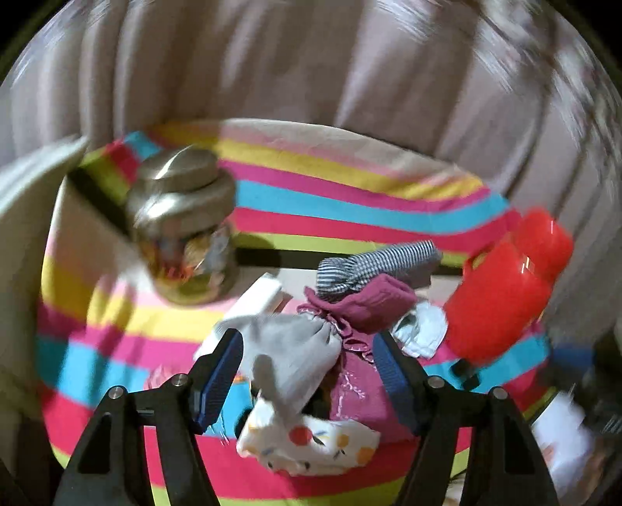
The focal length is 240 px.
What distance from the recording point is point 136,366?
20.1 centimetres

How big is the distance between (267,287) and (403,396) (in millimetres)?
225

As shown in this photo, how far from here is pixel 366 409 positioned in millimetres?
197

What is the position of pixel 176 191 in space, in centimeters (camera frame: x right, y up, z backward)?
(-12.6, 7.4, -19.9)

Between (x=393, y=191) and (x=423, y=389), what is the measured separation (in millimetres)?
575

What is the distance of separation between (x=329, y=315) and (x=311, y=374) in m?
0.090

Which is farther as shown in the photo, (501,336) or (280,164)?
(280,164)

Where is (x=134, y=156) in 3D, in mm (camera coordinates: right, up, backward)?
(-290, 186, -292)

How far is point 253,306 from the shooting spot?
0.858 feet

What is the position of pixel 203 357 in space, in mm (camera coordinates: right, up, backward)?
(-43, -37, -87)

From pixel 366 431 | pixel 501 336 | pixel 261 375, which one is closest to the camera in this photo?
pixel 261 375

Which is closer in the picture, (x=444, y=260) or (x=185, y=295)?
(x=185, y=295)

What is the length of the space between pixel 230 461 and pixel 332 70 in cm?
63.1

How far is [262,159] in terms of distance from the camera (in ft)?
1.564

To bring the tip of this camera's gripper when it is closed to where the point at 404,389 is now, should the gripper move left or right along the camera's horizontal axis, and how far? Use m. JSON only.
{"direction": "right", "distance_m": 0.036}

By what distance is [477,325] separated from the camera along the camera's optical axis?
25.0 cm

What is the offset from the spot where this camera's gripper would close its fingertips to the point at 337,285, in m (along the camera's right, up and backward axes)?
(0.031, 0.017, -0.111)

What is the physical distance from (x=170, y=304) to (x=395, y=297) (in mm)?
270

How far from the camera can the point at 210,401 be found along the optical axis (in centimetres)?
7.0

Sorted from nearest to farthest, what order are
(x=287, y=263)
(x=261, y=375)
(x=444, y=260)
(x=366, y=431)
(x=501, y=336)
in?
(x=261, y=375)
(x=366, y=431)
(x=501, y=336)
(x=287, y=263)
(x=444, y=260)

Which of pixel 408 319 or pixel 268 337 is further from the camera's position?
pixel 408 319

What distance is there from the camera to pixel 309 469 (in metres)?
0.148

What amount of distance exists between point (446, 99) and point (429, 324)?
0.522 m

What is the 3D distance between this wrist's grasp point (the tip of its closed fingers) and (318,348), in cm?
5.8

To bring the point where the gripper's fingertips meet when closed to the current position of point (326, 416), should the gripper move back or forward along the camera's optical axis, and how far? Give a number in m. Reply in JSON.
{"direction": "forward", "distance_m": 0.045}

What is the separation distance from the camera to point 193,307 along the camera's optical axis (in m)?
0.281

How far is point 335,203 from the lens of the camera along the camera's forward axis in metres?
0.522
